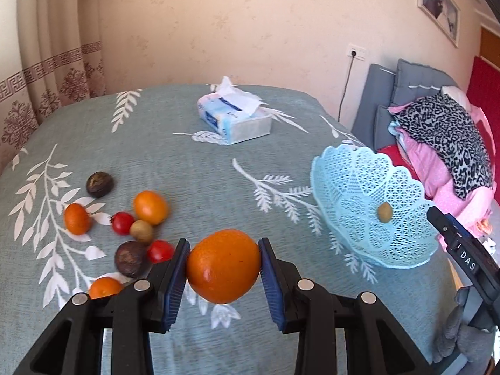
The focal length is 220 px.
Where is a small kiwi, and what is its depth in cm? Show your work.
Location: (142, 231)
Edges: (130, 225), (154, 236)
Span in the image = √((154 − 130)² + (236 − 225)²) = 26 px
True span ≈ 2.8 cm
Depth = focal length × true span / span in the image = 220 × 2.8 / 26 = 23.7 cm
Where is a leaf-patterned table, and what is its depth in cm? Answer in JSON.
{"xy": [191, 168], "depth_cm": 31.7}
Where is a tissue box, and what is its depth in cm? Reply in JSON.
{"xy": [235, 121], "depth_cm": 34.1}
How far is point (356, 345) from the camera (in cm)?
4.9
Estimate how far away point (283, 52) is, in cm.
100.5
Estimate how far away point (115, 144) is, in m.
0.352
